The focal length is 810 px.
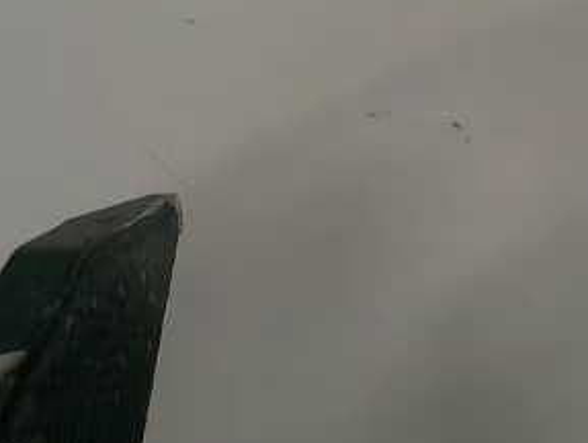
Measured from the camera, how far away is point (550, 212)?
0.486ft

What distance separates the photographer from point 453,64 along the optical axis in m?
0.16

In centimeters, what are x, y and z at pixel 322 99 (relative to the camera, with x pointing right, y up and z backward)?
(0.6, 2.4, -15.6)

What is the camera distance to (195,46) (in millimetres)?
158

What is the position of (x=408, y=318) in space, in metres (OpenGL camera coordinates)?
(0.020, -0.017, -0.143)

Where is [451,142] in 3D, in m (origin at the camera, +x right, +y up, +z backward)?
(0.031, 0.015, -0.154)

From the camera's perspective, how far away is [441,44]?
0.16 m

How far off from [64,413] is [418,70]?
4.19 inches

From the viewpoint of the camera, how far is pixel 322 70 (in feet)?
0.52

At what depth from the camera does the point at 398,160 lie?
0.15 meters

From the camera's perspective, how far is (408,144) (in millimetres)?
153

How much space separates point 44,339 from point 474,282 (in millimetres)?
91

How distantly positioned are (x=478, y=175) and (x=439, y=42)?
2.9 centimetres

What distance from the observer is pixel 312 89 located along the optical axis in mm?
156

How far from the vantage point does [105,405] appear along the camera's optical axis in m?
0.08
